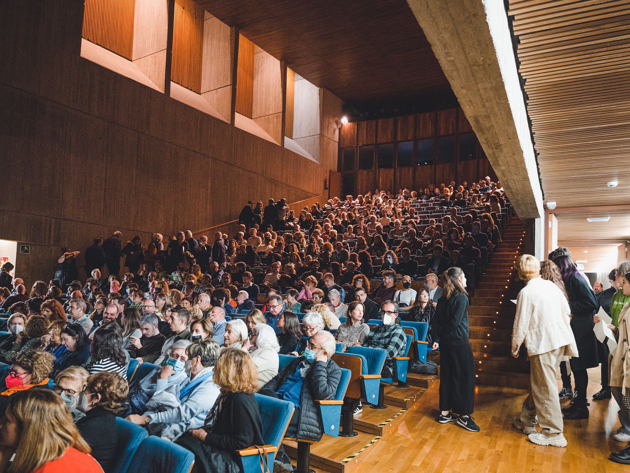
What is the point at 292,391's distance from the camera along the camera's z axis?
127 inches

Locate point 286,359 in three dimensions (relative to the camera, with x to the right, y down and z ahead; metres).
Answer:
(-0.21, 0.93, 3.63)

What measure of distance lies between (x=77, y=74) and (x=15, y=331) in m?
7.45

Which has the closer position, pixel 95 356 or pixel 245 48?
pixel 95 356

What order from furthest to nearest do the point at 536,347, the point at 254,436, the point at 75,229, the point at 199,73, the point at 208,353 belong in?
the point at 199,73
the point at 75,229
the point at 536,347
the point at 208,353
the point at 254,436

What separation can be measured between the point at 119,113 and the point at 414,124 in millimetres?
11530

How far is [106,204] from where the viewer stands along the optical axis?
36.4ft

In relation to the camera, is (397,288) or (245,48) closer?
(397,288)

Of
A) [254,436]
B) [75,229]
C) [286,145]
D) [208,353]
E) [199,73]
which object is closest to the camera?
[254,436]

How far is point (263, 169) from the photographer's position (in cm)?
1556

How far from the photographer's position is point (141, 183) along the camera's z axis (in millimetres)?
11865

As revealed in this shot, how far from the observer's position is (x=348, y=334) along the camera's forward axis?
461 centimetres

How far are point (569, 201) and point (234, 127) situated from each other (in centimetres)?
997

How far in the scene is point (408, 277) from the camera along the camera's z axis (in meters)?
6.50

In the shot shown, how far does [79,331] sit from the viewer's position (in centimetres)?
402

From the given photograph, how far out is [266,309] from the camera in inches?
227

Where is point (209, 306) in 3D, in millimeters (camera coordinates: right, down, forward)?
(-1190, 793, 5470)

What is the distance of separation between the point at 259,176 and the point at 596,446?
1300 centimetres

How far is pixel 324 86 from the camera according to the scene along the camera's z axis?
18420 millimetres

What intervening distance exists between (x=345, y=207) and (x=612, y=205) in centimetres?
895

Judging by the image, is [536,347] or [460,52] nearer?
[460,52]

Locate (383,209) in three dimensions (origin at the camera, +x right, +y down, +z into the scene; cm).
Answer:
(177, -69, 1230)

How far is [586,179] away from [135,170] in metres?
9.67
